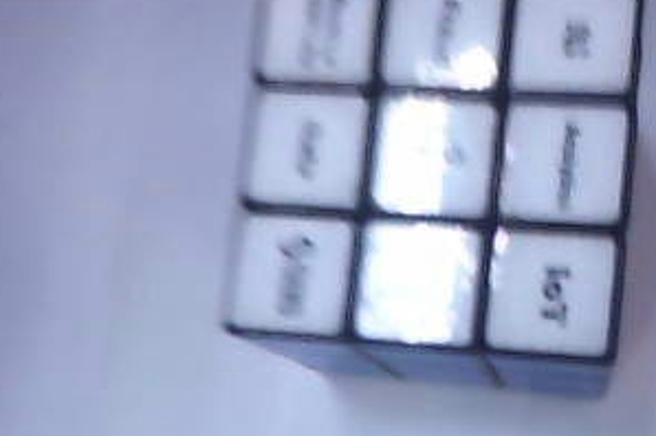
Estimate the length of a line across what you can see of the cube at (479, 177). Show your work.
Physical size ≈ 5.7 cm
Edge pixels: (245, 160), (627, 188)
Size in pixels = √((627 - 245)² + (188 - 160)²) = 383 px
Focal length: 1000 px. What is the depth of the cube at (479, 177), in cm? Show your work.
Distance = focal length · physical size / size in pixels = 1000 · 5.7 / 383 = 14.9 cm
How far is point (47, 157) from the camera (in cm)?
21.8
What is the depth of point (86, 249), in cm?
21.4
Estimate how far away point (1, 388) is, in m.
0.212
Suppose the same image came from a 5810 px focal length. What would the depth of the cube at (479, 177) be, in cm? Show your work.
Distance = focal length · physical size / size in pixels = 5810 · 5.7 / 383 = 86.5 cm
